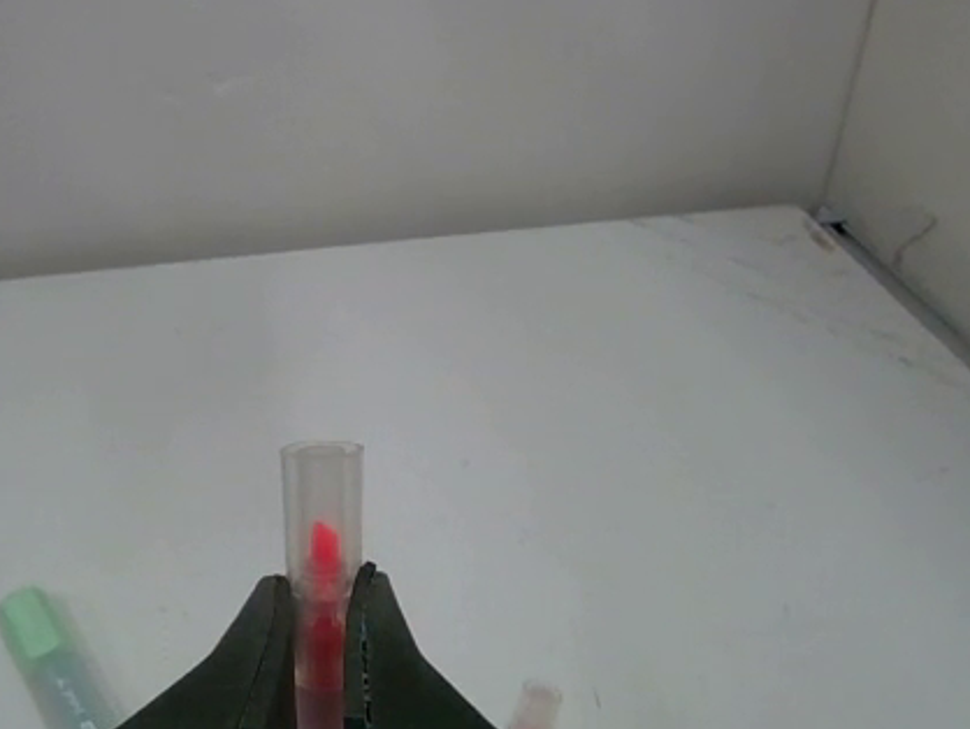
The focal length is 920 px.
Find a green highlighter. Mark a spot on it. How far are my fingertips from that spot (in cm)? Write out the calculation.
Where the fingertips would meet: at (332, 594), depth ≈ 14.9 cm
Green highlighter: at (73, 706), depth ≈ 35.8 cm
Forward = object depth - fingertip depth = 35.8 - 14.9 = 20.9 cm
Right of the fingertips ≈ -10.9 cm
Down from the fingertips ≈ 7.1 cm
Straight-line distance = sqrt(forward^2 + right^2 + down^2) = sqrt(20.9^2 + (-10.9)^2 + 7.1^2) = 24.6 cm
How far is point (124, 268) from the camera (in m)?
0.646
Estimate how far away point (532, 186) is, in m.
0.672
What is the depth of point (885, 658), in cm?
37.2
